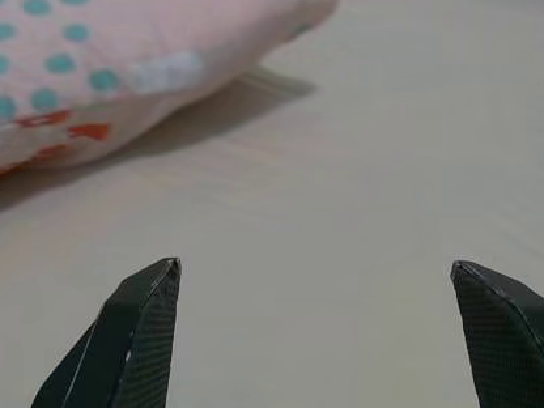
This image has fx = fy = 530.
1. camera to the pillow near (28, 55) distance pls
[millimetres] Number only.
281
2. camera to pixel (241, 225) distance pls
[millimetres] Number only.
340
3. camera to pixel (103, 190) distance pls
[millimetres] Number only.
351
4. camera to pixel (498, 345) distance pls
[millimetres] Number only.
89
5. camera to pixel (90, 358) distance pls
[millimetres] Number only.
75
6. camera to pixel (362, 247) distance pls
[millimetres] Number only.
336
